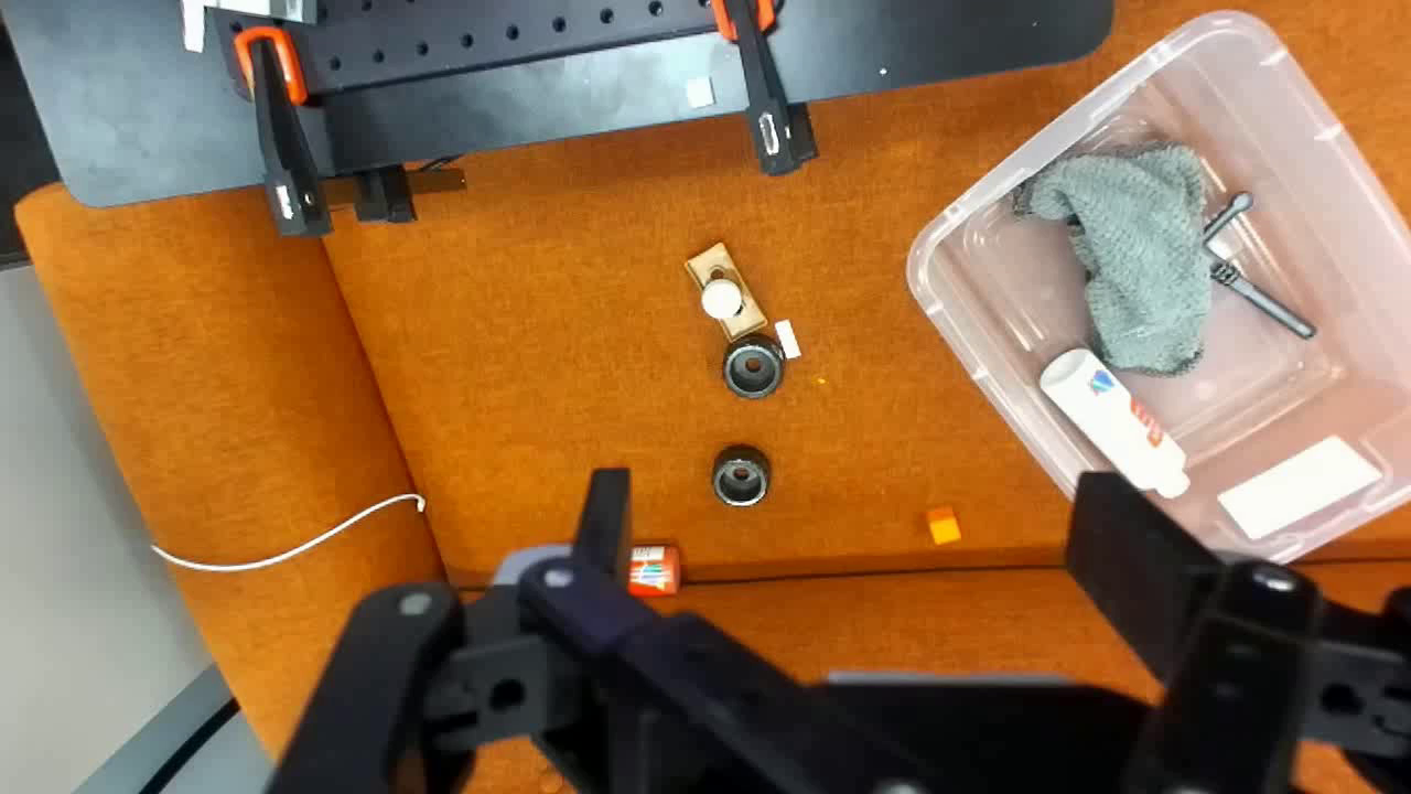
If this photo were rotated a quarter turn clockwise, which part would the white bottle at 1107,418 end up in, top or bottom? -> Bottom.
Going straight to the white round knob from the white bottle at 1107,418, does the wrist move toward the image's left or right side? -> Left.
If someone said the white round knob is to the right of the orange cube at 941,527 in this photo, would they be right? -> No.
